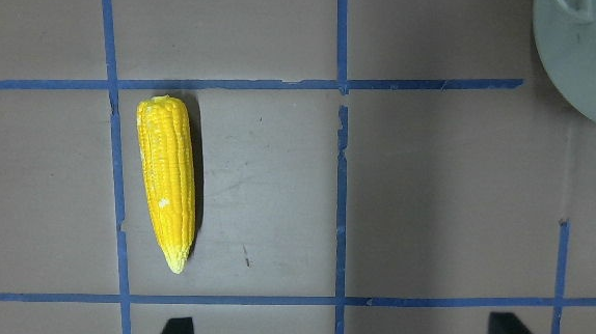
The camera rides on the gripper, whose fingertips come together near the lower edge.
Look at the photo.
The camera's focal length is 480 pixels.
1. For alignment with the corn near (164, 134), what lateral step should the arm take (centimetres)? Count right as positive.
-14.4
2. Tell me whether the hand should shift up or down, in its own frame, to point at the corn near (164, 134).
up
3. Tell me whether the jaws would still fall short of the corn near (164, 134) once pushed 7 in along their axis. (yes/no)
yes
